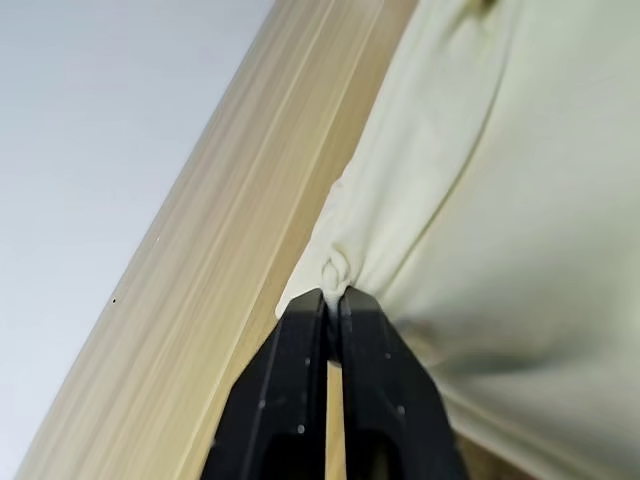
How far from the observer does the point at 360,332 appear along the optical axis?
6.7 cm

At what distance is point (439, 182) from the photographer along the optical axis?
10.3 centimetres

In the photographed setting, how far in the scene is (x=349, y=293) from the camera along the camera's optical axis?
8.1 centimetres

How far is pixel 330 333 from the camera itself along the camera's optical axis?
0.261ft

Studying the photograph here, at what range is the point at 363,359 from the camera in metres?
0.061

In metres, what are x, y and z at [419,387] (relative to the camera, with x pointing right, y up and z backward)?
(0.018, -0.025, -0.059)

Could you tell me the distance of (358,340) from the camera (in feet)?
0.214

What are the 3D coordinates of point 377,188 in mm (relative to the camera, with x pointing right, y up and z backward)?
(18, 25, -104)

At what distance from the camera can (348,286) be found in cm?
8.4

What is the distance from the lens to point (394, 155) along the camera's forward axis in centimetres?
11.0

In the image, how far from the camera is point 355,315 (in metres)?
0.073
